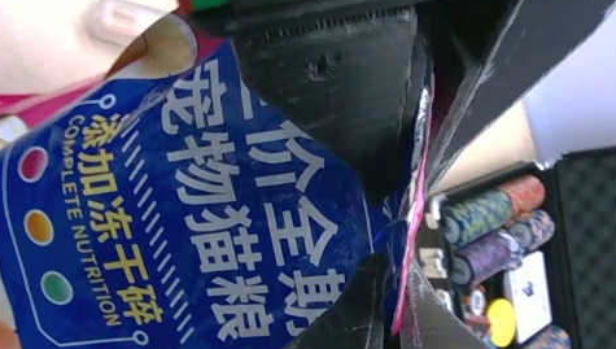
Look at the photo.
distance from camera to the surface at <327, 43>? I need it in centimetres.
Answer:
7.1 cm
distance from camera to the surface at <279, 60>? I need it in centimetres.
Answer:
7.2 cm
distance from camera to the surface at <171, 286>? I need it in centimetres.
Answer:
16.6 cm
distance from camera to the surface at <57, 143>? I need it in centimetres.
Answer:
17.7 cm
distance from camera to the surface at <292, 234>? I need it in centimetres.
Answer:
14.7 cm
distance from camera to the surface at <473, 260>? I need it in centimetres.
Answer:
52.6 cm
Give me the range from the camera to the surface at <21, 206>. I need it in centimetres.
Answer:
18.5 cm
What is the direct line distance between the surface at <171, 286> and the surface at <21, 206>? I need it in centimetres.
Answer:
5.6 cm
